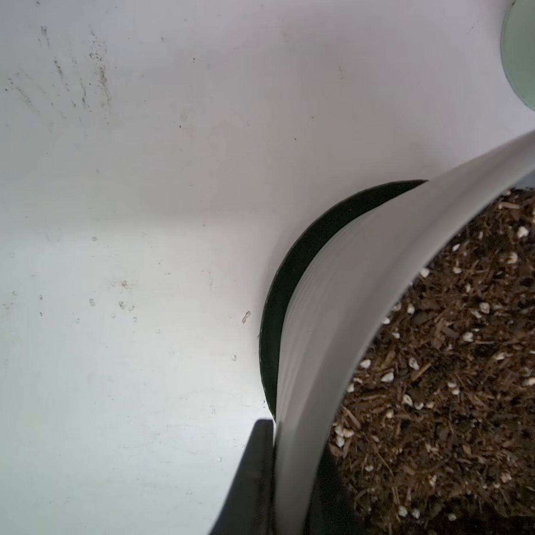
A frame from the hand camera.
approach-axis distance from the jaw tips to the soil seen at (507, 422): 0.03 meters
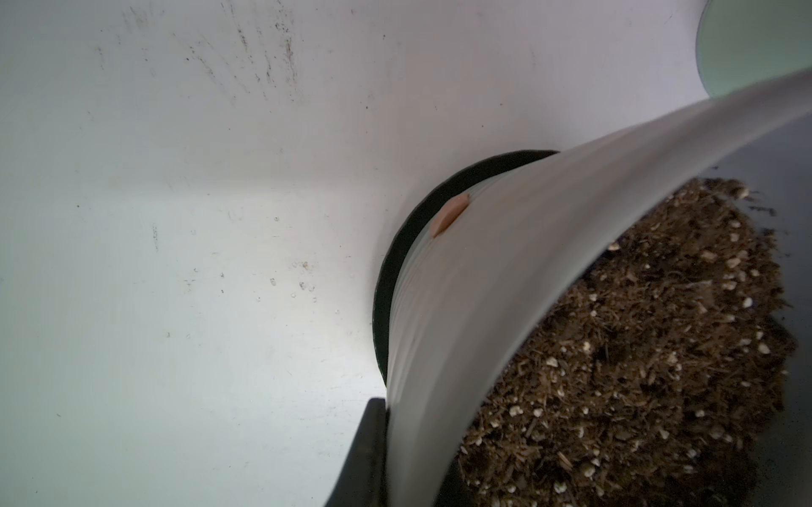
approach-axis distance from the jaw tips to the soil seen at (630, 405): 0.03 meters
